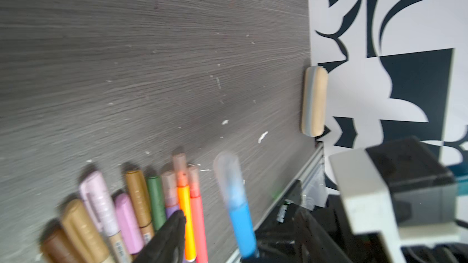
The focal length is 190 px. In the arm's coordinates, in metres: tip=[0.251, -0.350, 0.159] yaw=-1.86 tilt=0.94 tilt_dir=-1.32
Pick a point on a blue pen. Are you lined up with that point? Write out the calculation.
Blue pen: pixel (234, 184)
Going straight down, the gripper lands at: (125, 165)
Offset right in the picture ≈ 0.020 m
Offset up in the picture ≈ 0.008 m (measured in the arm's xy plane; from this camera angle, the point appears below the landing spot)
Picture right, in the arm's axes = (cos(yaw), sin(yaw)) = (cos(-1.86), sin(-1.86)) = (-0.285, -0.958)
Picture up, in the arm's axes = (-sin(yaw), cos(yaw)) = (0.958, -0.285)
Move = offset right × picture right + offset up × picture up = 0.020 × (-0.285, -0.958) + 0.008 × (0.958, -0.285) = (0.002, -0.021) m
Target = tip + move = (0.251, -0.350) + (0.002, -0.021) = (0.253, -0.371) m
Distance to move = √(0.002² + (-0.021)²) = 0.021 m
Lined up (within 0.02 m)? 0.021 ≥ 0.02, so no
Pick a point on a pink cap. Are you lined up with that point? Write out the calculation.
Pink cap: pixel (93, 189)
Going straight down, the gripper lands at: (125, 165)
Offset right in the picture ≈ -0.029 m
Offset up in the picture ≈ -0.011 m
Picture right, in the arm's axes = (cos(yaw), sin(yaw)) = (cos(-1.86), sin(-1.86)) = (-0.285, -0.958)
Picture up, in the arm's axes = (-sin(yaw), cos(yaw)) = (0.958, -0.285)
Move = offset right × picture right + offset up × picture up = -0.029 × (-0.285, -0.958) + (-0.011) × (0.958, -0.285) = (-0.002, 0.031) m
Target = tip + move = (0.251, -0.350) + (-0.002, 0.031) = (0.249, -0.319) m
Distance to move = √((-0.002)² + 0.031²) = 0.031 m
Lined up (within 0.02 m)? 0.031 ≥ 0.02, so no
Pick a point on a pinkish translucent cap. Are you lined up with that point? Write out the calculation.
Pinkish translucent cap: pixel (169, 176)
Going straight down, the gripper lands at: (125, 165)
Offset right in the picture ≈ 0.041 m
Offset up in the picture ≈ -0.018 m
Picture right, in the arm's axes = (cos(yaw), sin(yaw)) = (cos(-1.86), sin(-1.86)) = (-0.285, -0.958)
Picture up, in the arm's axes = (-sin(yaw), cos(yaw)) = (0.958, -0.285)
Move = offset right × picture right + offset up × picture up = 0.041 × (-0.285, -0.958) + (-0.018) × (0.958, -0.285) = (-0.029, -0.034) m
Target = tip + move = (0.251, -0.350) + (-0.029, -0.034) = (0.222, -0.384) m
Distance to move = √((-0.029)² + (-0.034)²) = 0.045 m
Lined up (within 0.02 m)? 0.045 ≥ 0.02, so no
